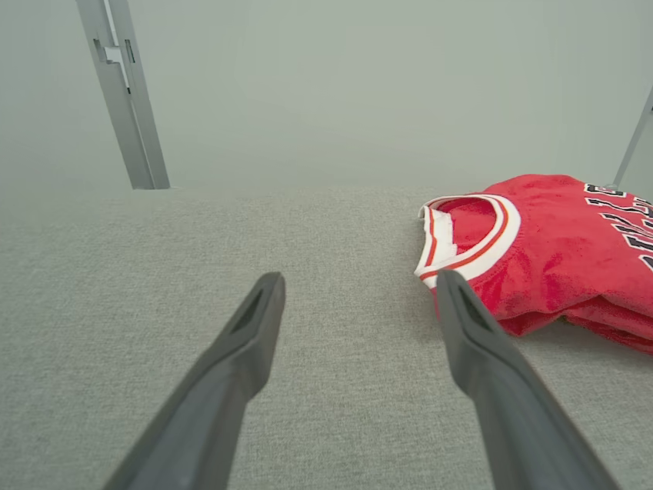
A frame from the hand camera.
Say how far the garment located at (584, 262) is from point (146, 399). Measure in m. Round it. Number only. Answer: 0.26
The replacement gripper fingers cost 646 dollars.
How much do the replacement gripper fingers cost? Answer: 646 dollars
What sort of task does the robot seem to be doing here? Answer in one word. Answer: Grasping
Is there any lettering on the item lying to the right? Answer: Yes, there is lettering on it.
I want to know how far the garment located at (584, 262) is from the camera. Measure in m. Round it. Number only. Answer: 0.22
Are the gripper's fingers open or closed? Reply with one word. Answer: Open
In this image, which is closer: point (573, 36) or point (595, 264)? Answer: point (595, 264)
